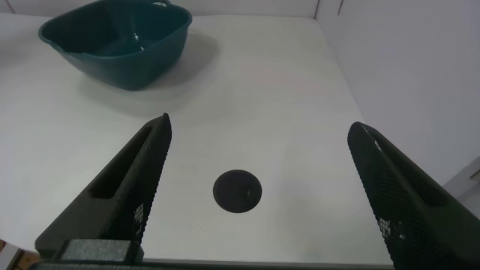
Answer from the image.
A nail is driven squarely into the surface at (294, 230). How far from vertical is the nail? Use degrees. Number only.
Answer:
0
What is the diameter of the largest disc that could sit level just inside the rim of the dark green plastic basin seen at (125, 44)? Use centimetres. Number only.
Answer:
20.9
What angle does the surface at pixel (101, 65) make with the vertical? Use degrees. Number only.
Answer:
23
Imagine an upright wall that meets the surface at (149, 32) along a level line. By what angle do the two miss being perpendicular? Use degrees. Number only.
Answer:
73
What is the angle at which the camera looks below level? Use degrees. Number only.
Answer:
47
